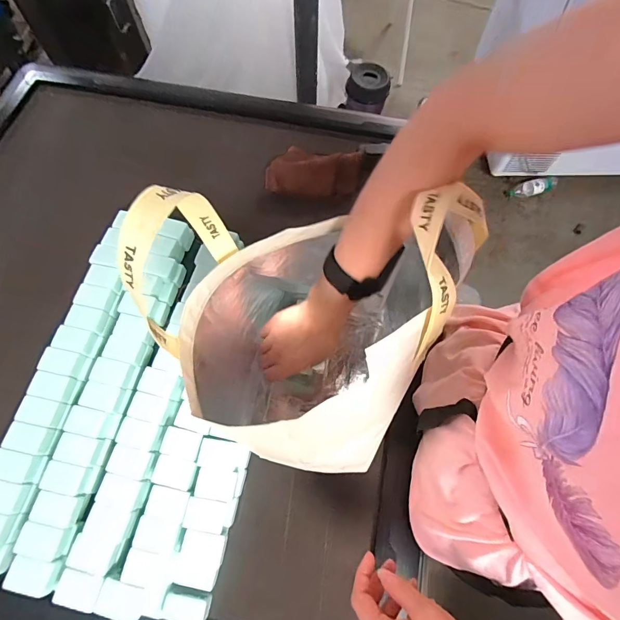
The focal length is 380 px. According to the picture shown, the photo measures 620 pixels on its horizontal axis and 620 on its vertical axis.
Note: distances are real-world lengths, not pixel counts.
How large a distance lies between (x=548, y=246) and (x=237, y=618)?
5.290 feet

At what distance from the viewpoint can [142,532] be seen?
0.462m

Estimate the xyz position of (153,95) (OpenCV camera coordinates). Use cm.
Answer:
(-34.8, -47.6, 84.0)

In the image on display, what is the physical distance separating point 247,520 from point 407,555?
0.212m

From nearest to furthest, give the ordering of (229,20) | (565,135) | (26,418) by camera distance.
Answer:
(565,135)
(26,418)
(229,20)

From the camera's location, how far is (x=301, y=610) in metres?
0.471

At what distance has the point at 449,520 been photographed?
0.399 metres

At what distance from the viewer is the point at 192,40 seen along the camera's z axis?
50.82 inches

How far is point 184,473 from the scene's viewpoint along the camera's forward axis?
49.1 cm

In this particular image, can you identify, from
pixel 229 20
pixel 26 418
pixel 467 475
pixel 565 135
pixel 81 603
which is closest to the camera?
pixel 565 135

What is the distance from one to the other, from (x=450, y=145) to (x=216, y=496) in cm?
46.5

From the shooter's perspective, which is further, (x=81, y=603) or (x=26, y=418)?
(x=26, y=418)

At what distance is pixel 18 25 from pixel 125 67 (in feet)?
2.600

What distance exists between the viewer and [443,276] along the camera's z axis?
0.284 meters

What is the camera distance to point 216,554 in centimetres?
46.8

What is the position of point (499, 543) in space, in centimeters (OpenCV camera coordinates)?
(17.1, 21.0, 34.1)

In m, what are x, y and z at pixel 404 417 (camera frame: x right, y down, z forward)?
(0.133, 0.151, 0.530)

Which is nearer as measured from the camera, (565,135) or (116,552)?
(565,135)

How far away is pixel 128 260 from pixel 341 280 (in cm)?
20.2

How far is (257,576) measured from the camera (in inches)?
18.90

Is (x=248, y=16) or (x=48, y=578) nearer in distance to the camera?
(x=48, y=578)

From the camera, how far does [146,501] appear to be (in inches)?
19.01

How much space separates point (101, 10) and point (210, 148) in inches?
44.56
